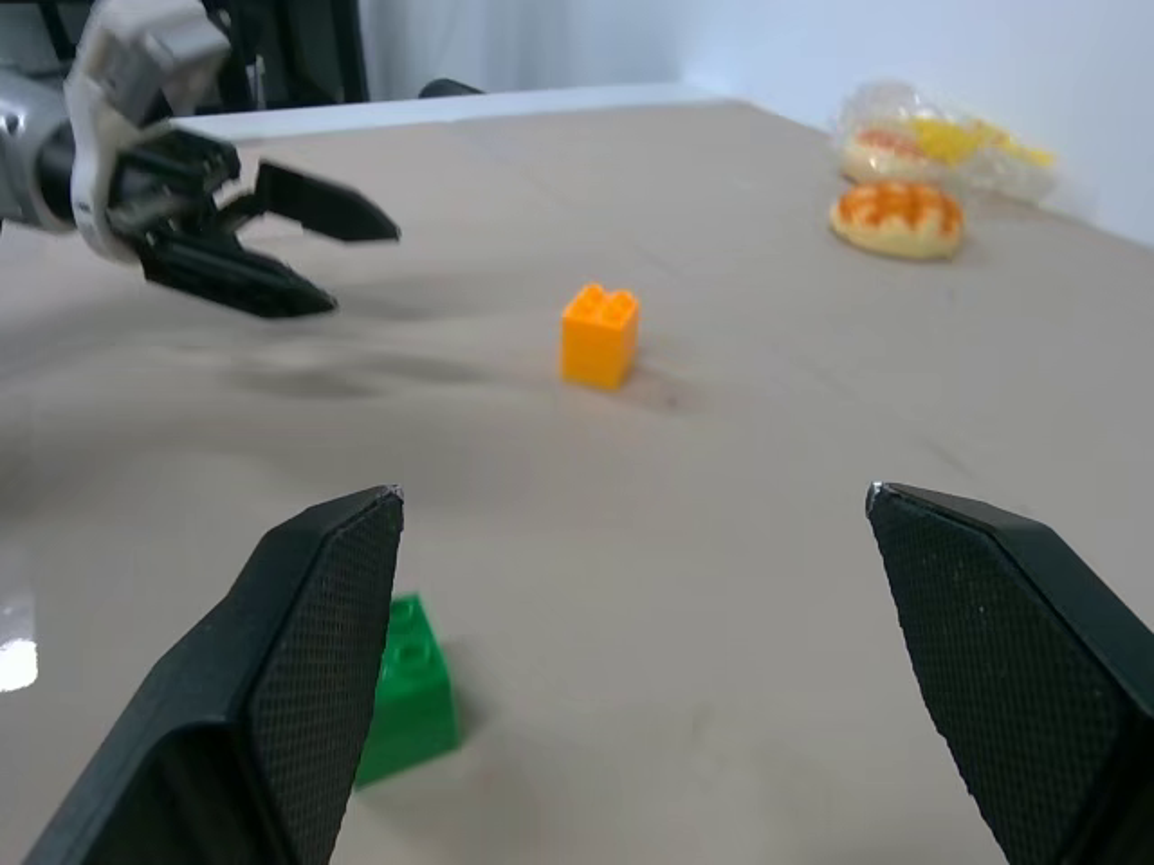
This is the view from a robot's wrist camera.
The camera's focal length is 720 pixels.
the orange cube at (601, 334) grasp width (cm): 3.7
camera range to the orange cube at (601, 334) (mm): 333
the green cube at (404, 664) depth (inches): 7.0
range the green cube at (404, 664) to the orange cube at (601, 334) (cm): 19.4
